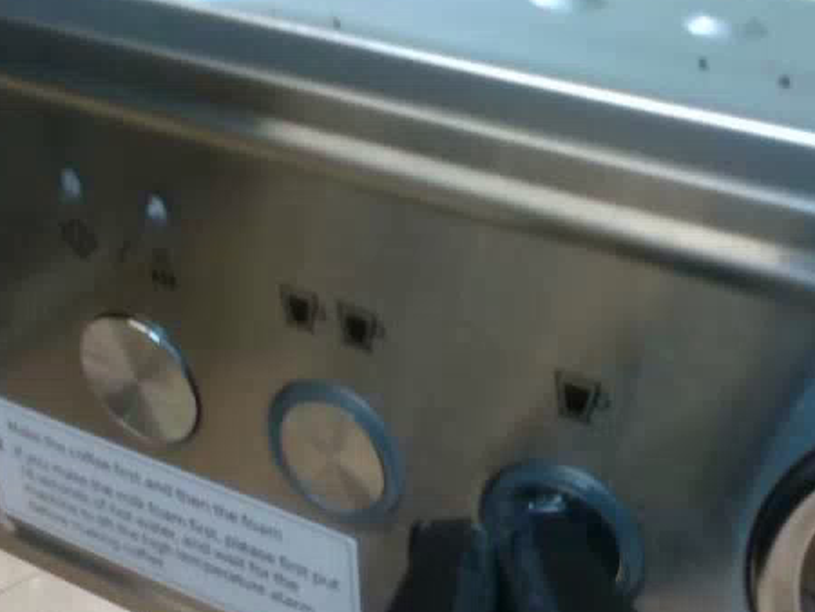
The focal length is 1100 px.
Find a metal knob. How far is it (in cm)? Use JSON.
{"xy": [140, 375], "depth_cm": 14.5}
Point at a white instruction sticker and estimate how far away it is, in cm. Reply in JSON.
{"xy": [163, 511], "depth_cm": 15.6}
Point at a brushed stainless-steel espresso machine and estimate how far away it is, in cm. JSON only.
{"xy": [616, 303], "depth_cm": 10.8}
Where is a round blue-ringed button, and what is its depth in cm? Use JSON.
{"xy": [589, 511], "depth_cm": 12.1}
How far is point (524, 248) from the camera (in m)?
0.11
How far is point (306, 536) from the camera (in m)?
0.14
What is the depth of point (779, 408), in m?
0.11
